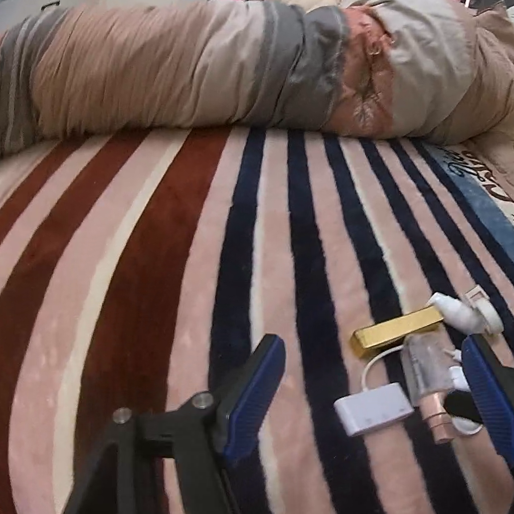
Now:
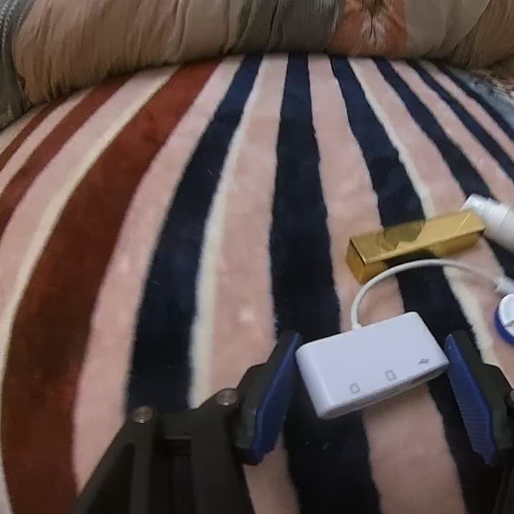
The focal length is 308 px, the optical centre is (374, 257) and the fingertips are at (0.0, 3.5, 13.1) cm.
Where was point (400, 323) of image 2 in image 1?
[389, 388]
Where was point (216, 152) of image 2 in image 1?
[244, 247]
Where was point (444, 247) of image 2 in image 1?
[416, 333]
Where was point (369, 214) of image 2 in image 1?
[363, 309]
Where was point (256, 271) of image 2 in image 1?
[290, 350]
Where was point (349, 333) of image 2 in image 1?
[360, 394]
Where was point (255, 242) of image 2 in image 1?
[287, 329]
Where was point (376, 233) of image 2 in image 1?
[371, 328]
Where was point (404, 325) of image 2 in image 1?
[392, 390]
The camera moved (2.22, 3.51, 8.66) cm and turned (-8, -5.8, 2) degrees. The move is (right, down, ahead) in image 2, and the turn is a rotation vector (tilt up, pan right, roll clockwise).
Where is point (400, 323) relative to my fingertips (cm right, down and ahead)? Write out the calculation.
Match in image 1: (389, 388)
Lens distortion: small
With the camera's turn undone = (389, 388) rotated by (8, 5.8, -2) degrees = (423, 340)
Disparity in x = 423 - 400 = 23 px
Pixels from centre = 423 - 374 = 49 px
Depth = (focal length · move right - pixels from centre · move ahead) / disparity = (308 · 2.22 - 49 · 8.66) / 23 = (683.76 - 424.34) / 23 = 259.42 / 23 = 11.3 cm
Right of the camera = (x - centre x) · depth / focal length = (400 - 374) · 11.3 / 308 = 1.0 cm
Down from the camera = (y - centre y) · depth / focal length = (323 - 257) · 11.3 / 308 = 2.4 cm
From the fingertips = (right, down, depth) - fingertips = (1.0, 2.4, 11.3) - (0.0, 3.5, 13.1) = (1.0, -1.1, -1.8) cm
Between the fingers? maybe
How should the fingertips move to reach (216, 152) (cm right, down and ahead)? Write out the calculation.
Match in image 1: (244, 247)
Lens distortion: too large to triangulate
Estimated depth ≈ 20.9 cm
Right of the camera ≈ -12.3 cm
Down from the camera ≈ -8.2 cm
From the fingertips = (right, down, depth) - fingertips = (-12.3, -8.2, 20.9) - (0.0, 3.5, 13.1) = (-12.3, -11.7, 7.8) cm
Between the fingers? no
